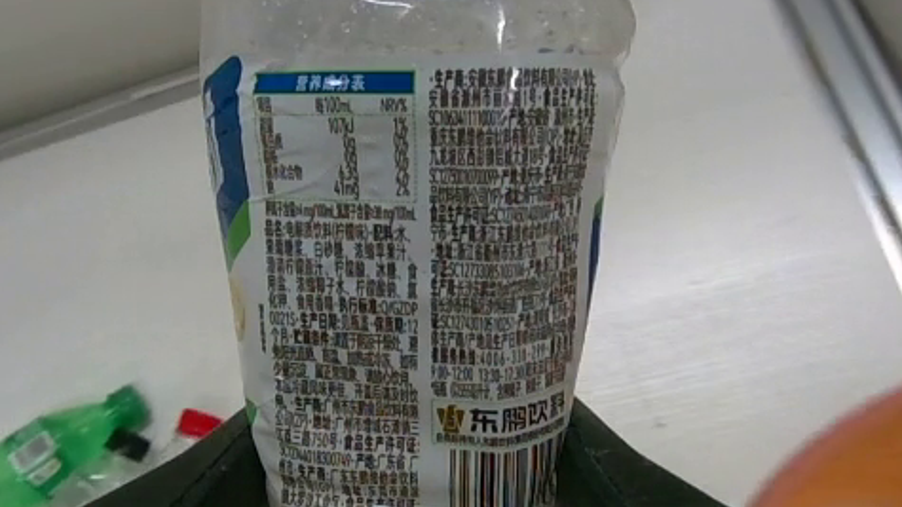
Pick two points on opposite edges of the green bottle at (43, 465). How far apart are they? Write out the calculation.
Physical size ≈ 4.8 cm
Opposite edges: (19, 430), (57, 485)
Apparent size = √((57 − 19)² + (485 − 430)²) = 67 px
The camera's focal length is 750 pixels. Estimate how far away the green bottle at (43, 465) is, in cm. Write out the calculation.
Distance from the camera = focal length × physical size ÷ apparent size = 750 × 4.8 ÷ 67 = 53.7 cm
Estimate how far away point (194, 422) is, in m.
0.530
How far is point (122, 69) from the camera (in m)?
0.714
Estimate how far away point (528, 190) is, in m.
0.102
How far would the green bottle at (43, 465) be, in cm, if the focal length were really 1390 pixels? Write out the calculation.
Distance from the camera = focal length × physical size ÷ apparent size = 1390 × 4.8 ÷ 67 = 99.6 cm
